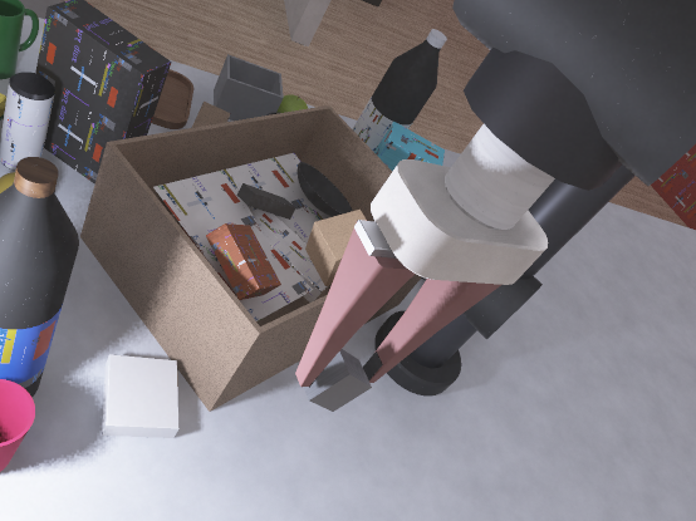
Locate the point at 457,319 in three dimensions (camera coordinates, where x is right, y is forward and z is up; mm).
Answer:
(151, 905, -81)

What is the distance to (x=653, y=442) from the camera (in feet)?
3.829

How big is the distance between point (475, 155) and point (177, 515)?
1.844 ft

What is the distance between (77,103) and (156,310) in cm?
31.0

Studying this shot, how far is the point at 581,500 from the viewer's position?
0.994 metres

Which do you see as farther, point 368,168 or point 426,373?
point 368,168

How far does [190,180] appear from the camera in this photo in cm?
86.4

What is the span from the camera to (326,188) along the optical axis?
40.96 inches

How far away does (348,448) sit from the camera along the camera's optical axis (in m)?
0.863

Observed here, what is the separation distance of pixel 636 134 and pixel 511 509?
78.3 cm

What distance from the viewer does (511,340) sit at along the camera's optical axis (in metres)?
1.171

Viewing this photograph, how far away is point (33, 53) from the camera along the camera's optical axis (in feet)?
3.563

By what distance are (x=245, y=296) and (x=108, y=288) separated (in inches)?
8.62

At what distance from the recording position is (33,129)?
0.864 metres

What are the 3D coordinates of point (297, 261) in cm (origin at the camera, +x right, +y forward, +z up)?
(-6.9, 89.4, -0.2)
